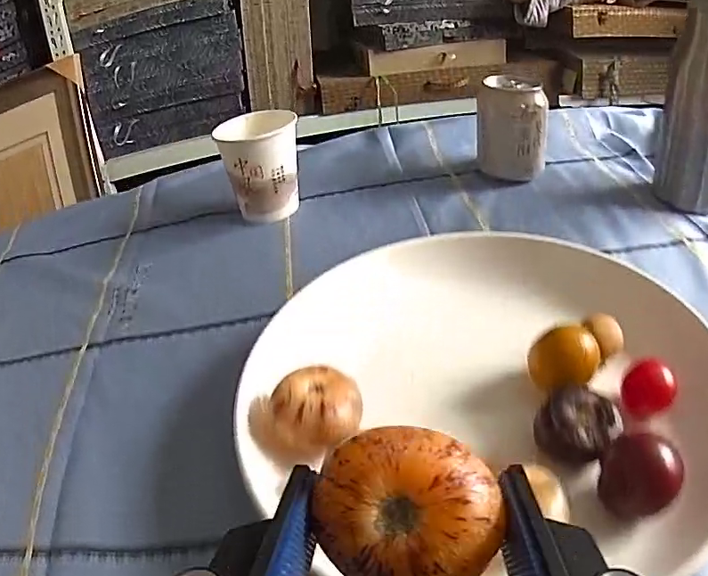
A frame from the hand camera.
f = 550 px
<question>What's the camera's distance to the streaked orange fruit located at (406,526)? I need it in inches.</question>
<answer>about 3.8 inches</answer>
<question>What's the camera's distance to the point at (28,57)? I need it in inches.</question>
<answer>about 43.5 inches</answer>
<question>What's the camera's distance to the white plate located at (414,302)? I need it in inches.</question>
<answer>about 13.3 inches</answer>
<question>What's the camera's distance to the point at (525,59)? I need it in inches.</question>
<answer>about 50.8 inches</answer>
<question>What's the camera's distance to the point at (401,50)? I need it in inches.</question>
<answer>about 48.2 inches</answer>
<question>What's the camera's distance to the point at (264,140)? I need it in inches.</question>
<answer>about 16.7 inches</answer>
